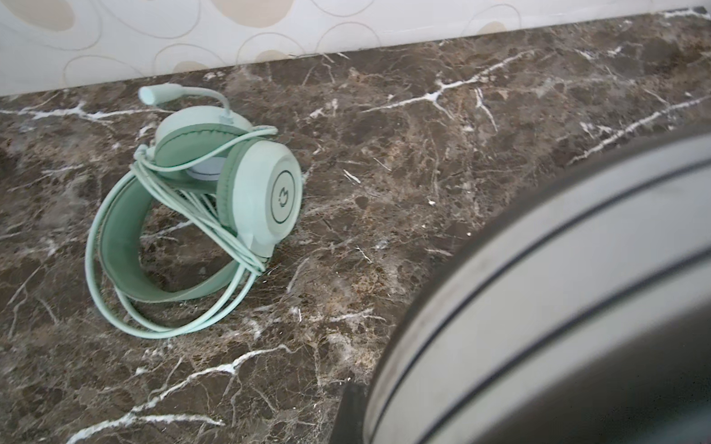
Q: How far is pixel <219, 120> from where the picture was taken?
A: 11.8 in.
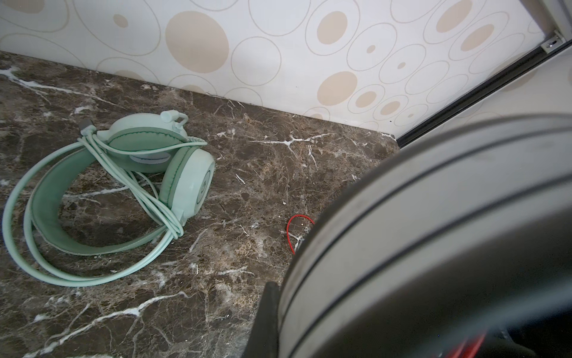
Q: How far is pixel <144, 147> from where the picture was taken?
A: 10.3 in.
